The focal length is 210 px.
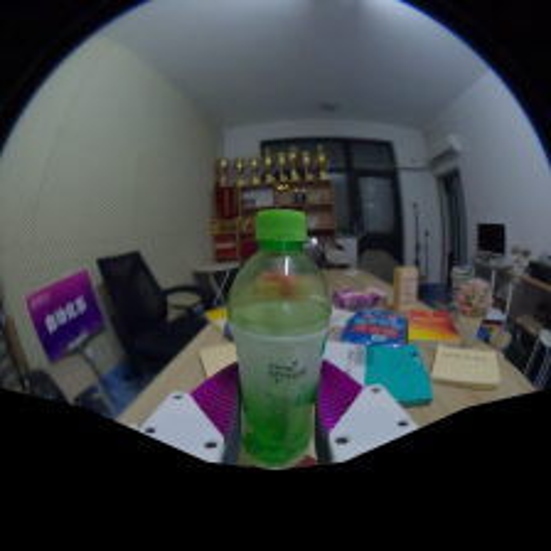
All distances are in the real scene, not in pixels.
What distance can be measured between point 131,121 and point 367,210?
3.301 m

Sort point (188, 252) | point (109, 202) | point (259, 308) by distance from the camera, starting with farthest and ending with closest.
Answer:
point (188, 252) > point (109, 202) > point (259, 308)

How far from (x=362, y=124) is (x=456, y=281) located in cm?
288.6

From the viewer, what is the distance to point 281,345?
86 mm

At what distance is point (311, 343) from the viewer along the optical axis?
9.0 centimetres

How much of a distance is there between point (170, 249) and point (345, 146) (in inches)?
117.31

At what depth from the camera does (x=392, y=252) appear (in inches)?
121.75

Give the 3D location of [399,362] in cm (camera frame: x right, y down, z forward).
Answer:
(23.1, 16.7, 33.0)

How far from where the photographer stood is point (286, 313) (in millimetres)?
86

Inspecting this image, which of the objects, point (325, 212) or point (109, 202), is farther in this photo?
point (325, 212)

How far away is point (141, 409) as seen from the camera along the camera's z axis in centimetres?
25.8

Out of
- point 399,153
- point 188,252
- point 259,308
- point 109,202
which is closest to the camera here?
point 259,308

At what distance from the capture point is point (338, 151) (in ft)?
9.583

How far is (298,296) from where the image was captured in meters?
0.089

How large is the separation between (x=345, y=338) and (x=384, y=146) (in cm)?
369.7

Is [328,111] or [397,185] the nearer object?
[328,111]

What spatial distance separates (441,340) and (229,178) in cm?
324.6

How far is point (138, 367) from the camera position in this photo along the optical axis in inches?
42.42

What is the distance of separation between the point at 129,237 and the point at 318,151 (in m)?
2.782

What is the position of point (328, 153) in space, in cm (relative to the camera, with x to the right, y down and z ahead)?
(81.3, -190.4, 294.5)

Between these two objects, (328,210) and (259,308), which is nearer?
(259,308)

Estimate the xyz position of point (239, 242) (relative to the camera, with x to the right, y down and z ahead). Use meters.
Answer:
(-0.521, -0.450, 2.974)

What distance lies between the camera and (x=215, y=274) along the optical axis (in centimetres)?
270.9
